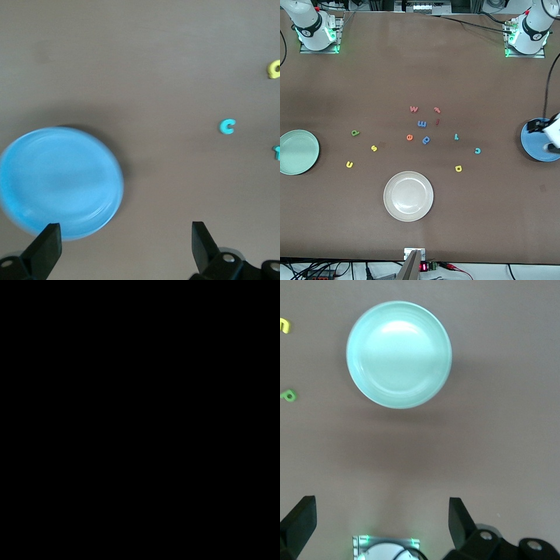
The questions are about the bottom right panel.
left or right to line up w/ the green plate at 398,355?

right

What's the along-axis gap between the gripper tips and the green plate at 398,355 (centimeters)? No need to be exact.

30

